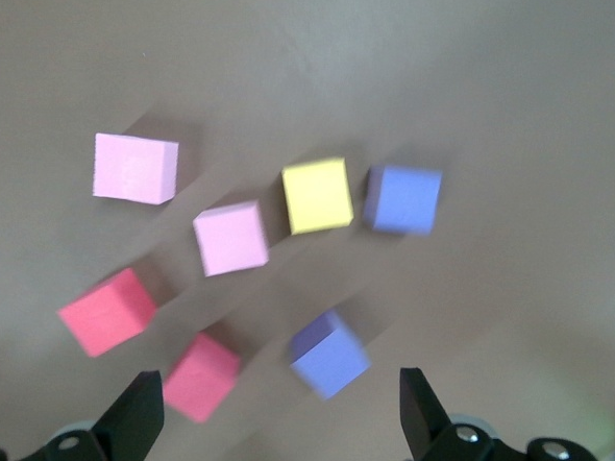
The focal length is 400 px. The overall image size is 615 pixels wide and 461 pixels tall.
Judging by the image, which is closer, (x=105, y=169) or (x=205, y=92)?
(x=105, y=169)

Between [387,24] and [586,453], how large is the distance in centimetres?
43.3

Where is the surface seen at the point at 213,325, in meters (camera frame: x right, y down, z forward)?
(-0.113, 0.114, 0.483)

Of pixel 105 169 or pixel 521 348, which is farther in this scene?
pixel 521 348

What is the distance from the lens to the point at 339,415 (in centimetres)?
52.2

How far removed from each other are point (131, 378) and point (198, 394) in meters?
0.111

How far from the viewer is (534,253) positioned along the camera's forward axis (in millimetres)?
499

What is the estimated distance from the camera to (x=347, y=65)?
1.429 feet

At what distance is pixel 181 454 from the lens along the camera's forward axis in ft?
1.684

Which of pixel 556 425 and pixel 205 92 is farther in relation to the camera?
pixel 556 425

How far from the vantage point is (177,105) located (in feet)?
1.411

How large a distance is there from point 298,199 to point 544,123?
1.009 ft

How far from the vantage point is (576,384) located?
0.543 metres

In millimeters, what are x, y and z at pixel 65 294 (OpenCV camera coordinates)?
(-280, 74, 462)

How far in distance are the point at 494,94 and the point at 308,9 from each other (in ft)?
0.748

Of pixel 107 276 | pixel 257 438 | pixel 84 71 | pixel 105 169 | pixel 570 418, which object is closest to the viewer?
pixel 105 169

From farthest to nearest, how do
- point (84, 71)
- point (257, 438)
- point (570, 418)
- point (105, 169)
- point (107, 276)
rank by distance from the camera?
point (570, 418) > point (257, 438) > point (107, 276) > point (84, 71) > point (105, 169)

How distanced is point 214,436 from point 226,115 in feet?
1.300

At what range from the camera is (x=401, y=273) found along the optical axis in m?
0.490

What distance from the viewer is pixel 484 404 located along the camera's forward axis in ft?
1.765

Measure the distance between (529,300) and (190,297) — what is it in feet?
1.386

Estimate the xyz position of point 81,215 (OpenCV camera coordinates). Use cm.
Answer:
(-25.1, -1.7, 44.6)

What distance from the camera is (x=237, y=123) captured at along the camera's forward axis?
43.9 cm
